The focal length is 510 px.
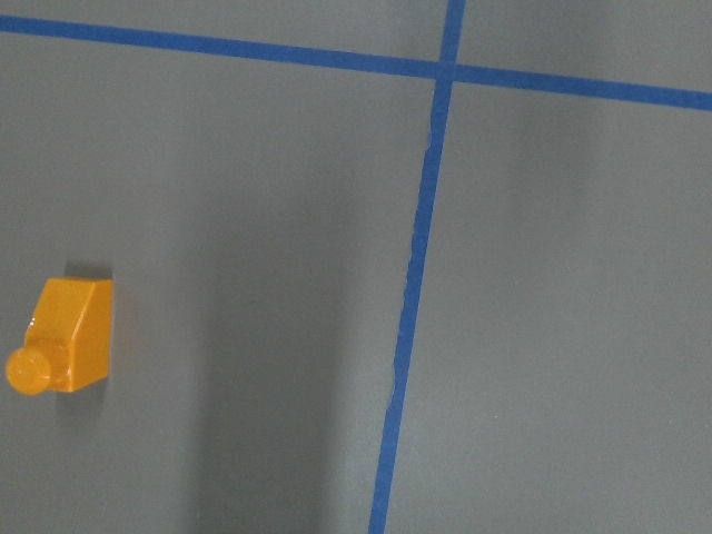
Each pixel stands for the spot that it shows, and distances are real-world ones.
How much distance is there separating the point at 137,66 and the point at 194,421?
0.228 m

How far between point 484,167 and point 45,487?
35.6 centimetres

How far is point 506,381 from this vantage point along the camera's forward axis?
316 millimetres

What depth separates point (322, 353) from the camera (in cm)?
32.4

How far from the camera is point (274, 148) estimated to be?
318 mm

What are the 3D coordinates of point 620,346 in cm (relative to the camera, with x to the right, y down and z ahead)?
(15.8, 4.9, 31.0)

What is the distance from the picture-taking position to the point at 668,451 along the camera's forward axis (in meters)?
0.311

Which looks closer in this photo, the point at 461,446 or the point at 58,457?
the point at 461,446

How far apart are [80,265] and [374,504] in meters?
0.243

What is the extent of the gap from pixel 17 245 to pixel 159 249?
3.79 inches

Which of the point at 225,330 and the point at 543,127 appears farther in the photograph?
the point at 225,330

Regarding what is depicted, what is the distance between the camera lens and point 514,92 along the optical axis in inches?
12.02

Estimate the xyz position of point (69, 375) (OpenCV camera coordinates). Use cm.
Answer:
(-16.7, 6.4, 29.9)

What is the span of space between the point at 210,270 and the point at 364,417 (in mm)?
134

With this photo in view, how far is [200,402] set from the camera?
0.332 m

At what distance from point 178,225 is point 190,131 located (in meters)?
0.059

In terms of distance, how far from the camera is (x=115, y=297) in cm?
33.2

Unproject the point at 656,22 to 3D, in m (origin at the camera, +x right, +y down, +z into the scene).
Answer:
(0.174, -0.141, 0.297)

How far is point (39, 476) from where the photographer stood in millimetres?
344

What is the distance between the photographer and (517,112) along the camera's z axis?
1.003 ft
